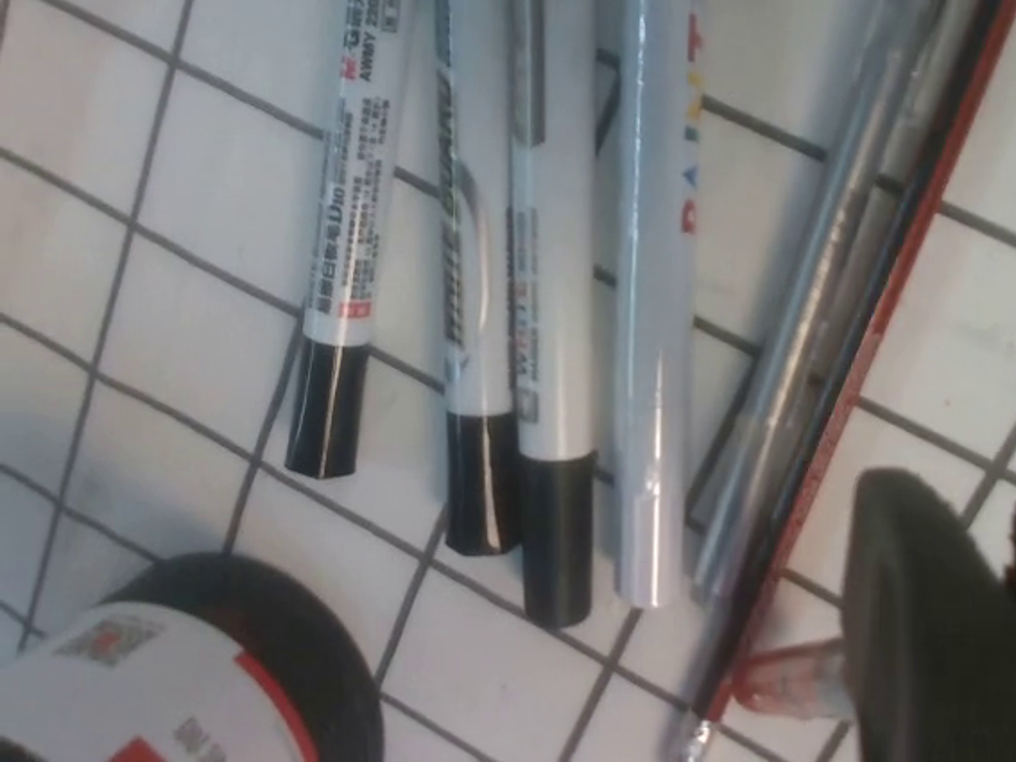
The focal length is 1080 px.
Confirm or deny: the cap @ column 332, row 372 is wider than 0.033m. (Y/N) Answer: N.
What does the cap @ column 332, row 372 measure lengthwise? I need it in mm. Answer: 31mm end to end.
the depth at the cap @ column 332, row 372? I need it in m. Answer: I'd estimate 0.234m.
